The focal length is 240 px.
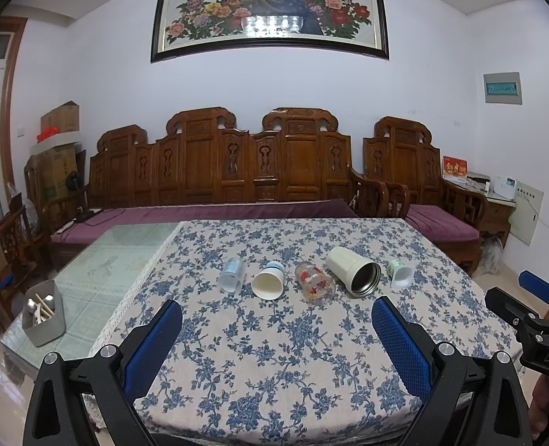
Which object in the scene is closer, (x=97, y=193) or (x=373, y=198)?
(x=373, y=198)

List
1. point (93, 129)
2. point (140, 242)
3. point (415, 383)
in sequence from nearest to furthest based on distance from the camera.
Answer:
point (415, 383) < point (140, 242) < point (93, 129)

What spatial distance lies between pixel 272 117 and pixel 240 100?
26.2cm

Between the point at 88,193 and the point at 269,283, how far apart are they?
197.1 centimetres

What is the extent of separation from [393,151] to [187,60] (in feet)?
5.510

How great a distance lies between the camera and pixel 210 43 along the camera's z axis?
4.329 ft

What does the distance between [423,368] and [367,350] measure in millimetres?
374

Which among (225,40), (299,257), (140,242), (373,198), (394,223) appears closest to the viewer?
(299,257)

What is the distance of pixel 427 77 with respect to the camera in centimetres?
136.3

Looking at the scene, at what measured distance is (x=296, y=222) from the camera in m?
0.947

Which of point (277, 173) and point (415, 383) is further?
point (277, 173)

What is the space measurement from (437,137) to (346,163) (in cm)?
88.3

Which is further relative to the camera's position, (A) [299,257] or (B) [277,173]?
(B) [277,173]

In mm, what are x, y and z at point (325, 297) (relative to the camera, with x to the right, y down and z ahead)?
(116, 171, 515)

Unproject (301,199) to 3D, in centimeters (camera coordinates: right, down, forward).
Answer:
(18.7, -15.9, 160.1)

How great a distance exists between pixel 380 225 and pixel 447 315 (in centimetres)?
55.3

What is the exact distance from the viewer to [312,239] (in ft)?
2.638

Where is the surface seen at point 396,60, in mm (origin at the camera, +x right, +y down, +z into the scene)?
(944, -1292, 1342)

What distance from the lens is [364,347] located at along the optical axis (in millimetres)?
373

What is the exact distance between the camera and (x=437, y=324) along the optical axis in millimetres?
394

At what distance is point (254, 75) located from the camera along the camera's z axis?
1.433 meters

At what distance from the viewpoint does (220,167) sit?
1.574 meters

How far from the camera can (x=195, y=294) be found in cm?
52.7
